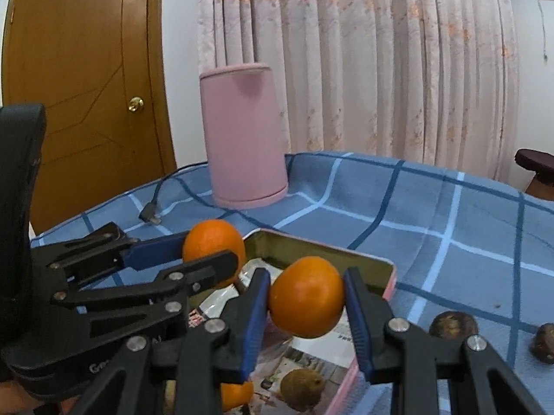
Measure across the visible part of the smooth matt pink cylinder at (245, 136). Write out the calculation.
True span ≈ 12.2 cm
Edge pixels: (205, 141), (280, 132)
Apparent span = √((280 - 205)² + (141 - 132)²) = 76 px
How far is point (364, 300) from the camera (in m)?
0.092
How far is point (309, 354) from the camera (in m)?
0.186
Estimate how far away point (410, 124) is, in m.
1.294
